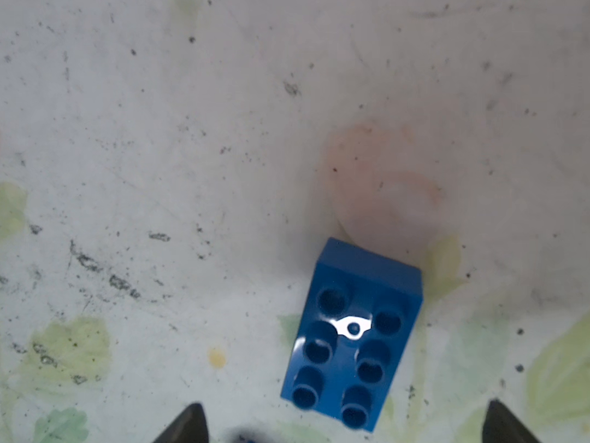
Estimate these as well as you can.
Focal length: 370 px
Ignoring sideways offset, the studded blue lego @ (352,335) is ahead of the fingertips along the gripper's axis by 17 mm.
